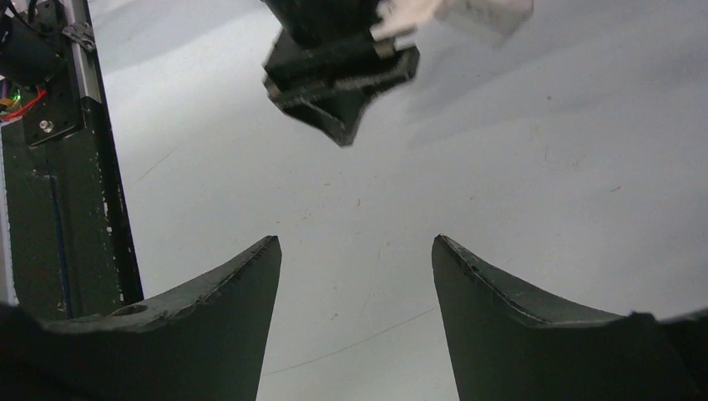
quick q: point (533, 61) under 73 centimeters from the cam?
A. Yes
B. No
A. Yes

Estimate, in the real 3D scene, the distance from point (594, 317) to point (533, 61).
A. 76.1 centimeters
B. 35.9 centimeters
B. 35.9 centimeters

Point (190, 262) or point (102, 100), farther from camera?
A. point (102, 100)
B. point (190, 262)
A. point (102, 100)

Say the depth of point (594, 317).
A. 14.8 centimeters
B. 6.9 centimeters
B. 6.9 centimeters

